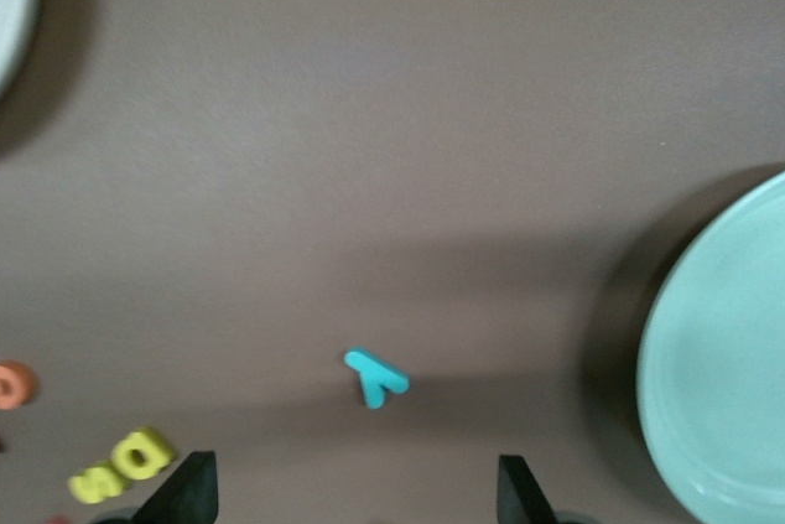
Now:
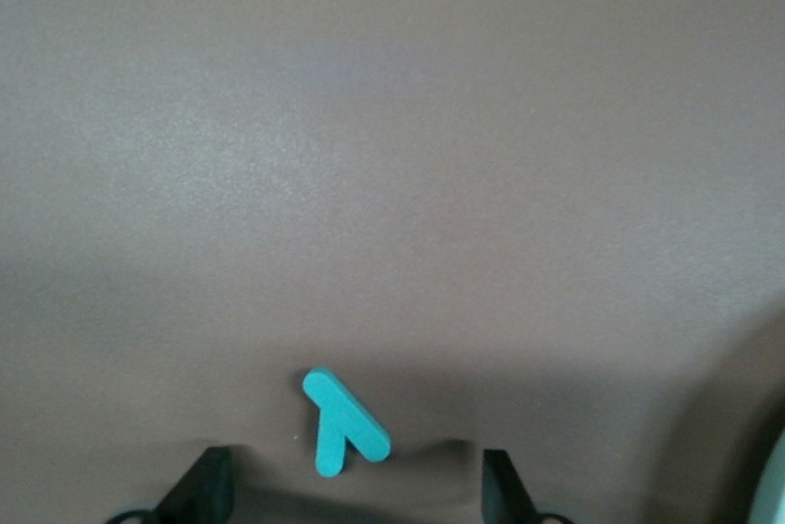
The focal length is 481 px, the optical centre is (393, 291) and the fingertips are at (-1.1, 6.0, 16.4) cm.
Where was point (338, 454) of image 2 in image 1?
[378, 395]
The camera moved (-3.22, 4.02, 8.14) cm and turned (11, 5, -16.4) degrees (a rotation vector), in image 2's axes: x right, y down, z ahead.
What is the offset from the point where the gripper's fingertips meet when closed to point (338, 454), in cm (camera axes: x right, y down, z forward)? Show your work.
Match in image 1: (378, 395)
Lens distortion: small
With the camera's turn undone = (378, 395) rotated by (-11, -5, 16.4) degrees = (289, 482)
Parallax in x = 289 - 338 = -49 px
Pixels from centre = 289 - 393 = -104 px
Depth = (focal length * move right - pixels from centre * move ahead) / parallax = (481 * (-3.22) - (-104) * 8.14) / (-49) = (-1548.82 - (-846.56)) / (-49) = -702.26 / (-49) = 14.3 cm
Right of the camera = (x - centre x) * depth / focal length = (338 - 393) * 14.3 / 481 = -1.6 cm
Down from the camera = (y - centre y) * depth / focal length = (454 - 291) * 14.3 / 481 = 4.8 cm
From the fingertips = (right, down, depth) - fingertips = (-1.6, 4.8, 14.3) - (-1.1, 6.0, 16.4) = (-0.5, -1.2, -2.1) cm
Between the fingers? maybe
